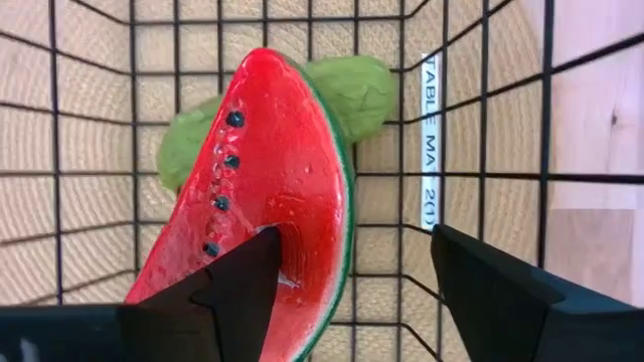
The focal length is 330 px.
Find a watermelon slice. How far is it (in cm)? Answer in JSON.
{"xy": [272, 177], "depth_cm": 10.4}
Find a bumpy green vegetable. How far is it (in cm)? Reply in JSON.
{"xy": [352, 79], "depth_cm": 14.6}
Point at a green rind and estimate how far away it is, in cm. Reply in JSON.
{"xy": [336, 130], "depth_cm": 10.1}
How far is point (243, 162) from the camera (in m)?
0.11
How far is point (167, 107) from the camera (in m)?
0.19
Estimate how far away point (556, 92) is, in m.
0.18
